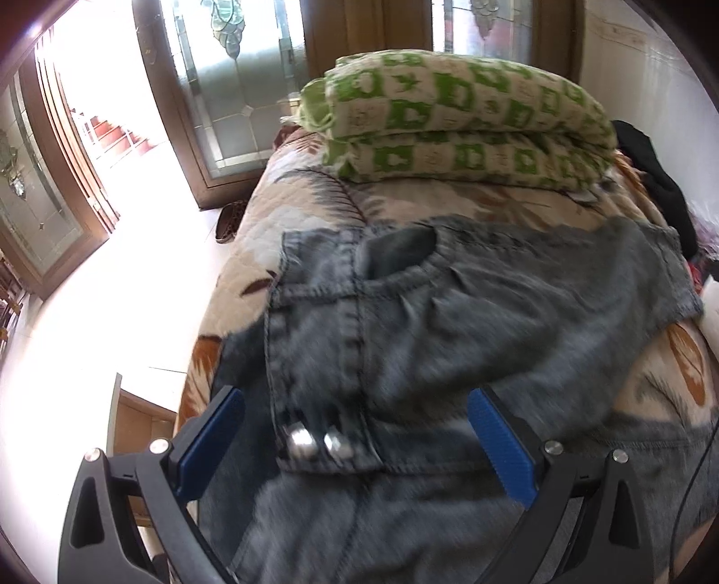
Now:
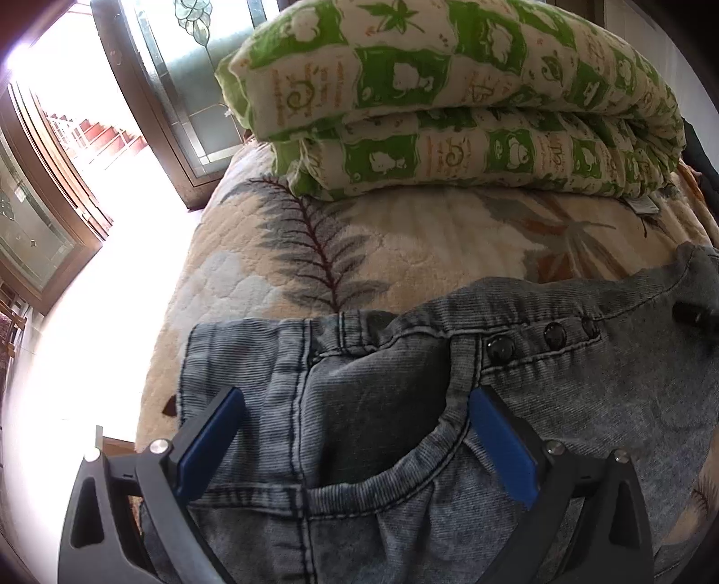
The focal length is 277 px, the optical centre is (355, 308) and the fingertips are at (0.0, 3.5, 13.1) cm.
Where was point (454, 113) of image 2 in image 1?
[436, 134]
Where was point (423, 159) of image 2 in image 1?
[417, 160]
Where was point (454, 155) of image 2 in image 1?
[434, 158]
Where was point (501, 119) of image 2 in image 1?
[464, 138]
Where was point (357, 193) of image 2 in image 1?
[376, 179]
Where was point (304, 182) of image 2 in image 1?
[346, 168]
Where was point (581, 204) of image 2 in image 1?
[523, 192]
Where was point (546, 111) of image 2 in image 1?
[496, 132]
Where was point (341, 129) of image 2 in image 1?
[372, 139]
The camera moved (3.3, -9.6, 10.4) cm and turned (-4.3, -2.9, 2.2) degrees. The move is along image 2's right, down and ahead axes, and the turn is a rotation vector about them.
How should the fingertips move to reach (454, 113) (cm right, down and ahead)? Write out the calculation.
Same point in image 1: (436, 134)
Lens distortion: too large to triangulate
Depth by eye ~ 13.7 cm
Right of the camera ~ 6.4 cm
Down from the camera ~ -12.5 cm
From the fingertips = (right, down, depth) - fingertips = (6.4, -12.5, 13.7) - (0.0, 3.5, 13.1) = (6.4, -16.0, 0.6) cm
Between the fingers? no
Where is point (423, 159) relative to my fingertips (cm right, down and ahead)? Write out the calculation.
Same point in image 1: (417, 160)
Lens distortion: too large to triangulate
Depth by eye ~ 15.4 cm
Right of the camera ~ 4.4 cm
Down from the camera ~ -9.5 cm
From the fingertips = (right, down, depth) - fingertips = (4.4, -9.5, 15.4) - (0.0, 3.5, 13.1) = (4.4, -13.0, 2.3) cm
Between the fingers? no
